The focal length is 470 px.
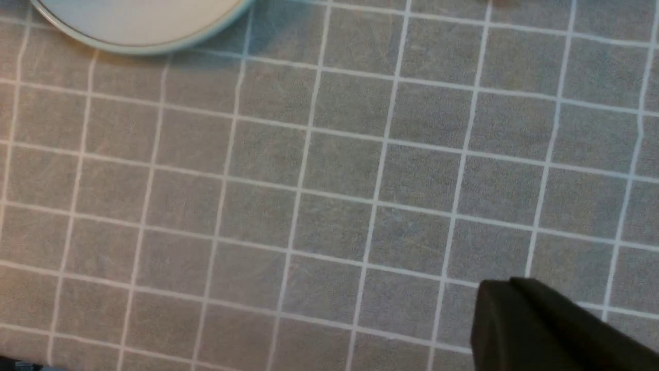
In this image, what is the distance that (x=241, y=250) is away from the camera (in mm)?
295

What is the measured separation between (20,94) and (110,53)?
0.067 m

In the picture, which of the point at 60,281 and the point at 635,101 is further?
the point at 60,281

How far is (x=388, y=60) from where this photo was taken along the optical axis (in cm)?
28.7

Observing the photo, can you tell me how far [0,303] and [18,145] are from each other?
10.5 centimetres

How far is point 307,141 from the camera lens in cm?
29.1

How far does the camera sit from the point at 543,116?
0.280 metres

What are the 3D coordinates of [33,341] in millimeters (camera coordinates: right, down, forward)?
(-200, 97, 307)

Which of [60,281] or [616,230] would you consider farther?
[60,281]

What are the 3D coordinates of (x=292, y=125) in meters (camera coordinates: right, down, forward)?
(-0.029, -0.043, 0.292)

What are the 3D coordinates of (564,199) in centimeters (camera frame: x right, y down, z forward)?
(13.4, 0.3, 28.0)

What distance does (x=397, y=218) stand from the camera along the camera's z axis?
11.30 inches

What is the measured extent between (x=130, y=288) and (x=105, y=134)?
0.100 m

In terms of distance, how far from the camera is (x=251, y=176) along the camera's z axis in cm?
29.4

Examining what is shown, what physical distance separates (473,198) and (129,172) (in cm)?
21.7

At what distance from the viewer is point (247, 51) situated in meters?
0.294

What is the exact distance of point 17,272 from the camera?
1.007 ft

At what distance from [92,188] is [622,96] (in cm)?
33.1

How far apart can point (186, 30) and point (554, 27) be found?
0.726 ft

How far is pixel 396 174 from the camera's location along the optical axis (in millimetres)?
287
